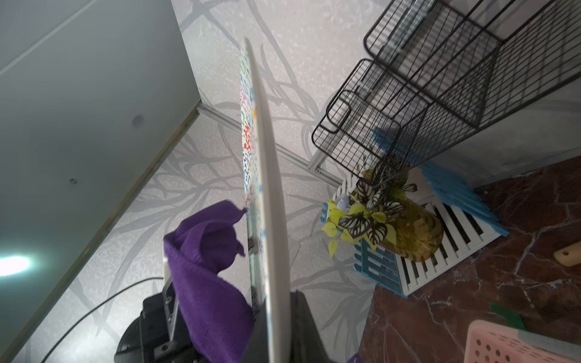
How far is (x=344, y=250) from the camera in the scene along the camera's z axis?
2.714 ft

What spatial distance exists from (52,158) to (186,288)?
1.977m

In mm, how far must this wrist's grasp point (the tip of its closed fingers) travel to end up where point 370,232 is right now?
413

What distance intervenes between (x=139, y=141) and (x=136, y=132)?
0.103 metres

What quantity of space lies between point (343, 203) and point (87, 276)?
86.0 cm

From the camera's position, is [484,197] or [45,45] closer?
[484,197]

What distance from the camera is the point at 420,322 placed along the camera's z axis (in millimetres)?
505

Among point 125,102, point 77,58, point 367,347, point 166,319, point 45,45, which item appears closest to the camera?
point 166,319

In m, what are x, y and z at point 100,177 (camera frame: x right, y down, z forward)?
(-1.650, -0.048, 1.834)

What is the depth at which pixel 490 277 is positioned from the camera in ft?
1.338

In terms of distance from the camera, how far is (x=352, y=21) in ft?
1.314

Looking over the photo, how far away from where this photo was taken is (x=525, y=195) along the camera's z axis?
16.31 inches

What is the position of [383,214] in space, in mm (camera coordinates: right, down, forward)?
(223, 65, 455)

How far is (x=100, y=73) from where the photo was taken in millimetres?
1449

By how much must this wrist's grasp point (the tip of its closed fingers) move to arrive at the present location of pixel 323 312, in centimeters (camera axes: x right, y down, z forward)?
(14.7, 39.7, 65.7)

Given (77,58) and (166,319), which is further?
(77,58)

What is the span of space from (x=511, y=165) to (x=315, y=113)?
0.487 metres

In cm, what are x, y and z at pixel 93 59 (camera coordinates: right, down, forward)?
(-128.3, -77.4, 136.8)

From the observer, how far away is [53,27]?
1.136 meters

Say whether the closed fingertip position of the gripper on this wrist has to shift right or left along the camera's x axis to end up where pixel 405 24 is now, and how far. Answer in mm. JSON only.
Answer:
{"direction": "right", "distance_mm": 201}

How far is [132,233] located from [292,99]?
71.2 cm

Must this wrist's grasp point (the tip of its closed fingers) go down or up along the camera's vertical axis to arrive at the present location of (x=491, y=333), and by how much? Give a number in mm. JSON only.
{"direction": "down", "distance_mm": 158}

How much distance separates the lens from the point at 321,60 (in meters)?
0.490

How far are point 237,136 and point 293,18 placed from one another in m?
0.534

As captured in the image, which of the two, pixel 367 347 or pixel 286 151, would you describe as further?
pixel 286 151

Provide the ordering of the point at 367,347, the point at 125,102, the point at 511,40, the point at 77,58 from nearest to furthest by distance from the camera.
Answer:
the point at 511,40, the point at 367,347, the point at 77,58, the point at 125,102

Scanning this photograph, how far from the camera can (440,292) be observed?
0.492 meters
